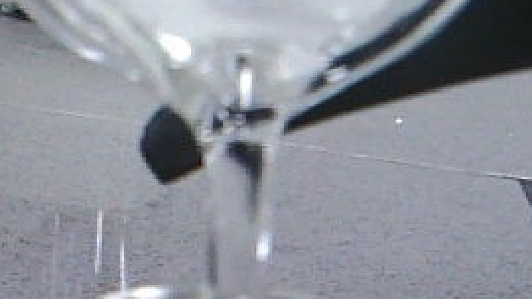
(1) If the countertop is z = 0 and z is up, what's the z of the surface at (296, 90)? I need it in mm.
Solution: It's 196 millimetres up.
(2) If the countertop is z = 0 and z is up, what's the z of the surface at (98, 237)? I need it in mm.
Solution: It's 0 millimetres up.
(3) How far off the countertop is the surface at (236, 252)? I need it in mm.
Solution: It's 177 millimetres up.
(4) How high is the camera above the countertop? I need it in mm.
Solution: The camera is at 221 millimetres.
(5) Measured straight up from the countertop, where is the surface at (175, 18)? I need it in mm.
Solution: It's 202 millimetres up.
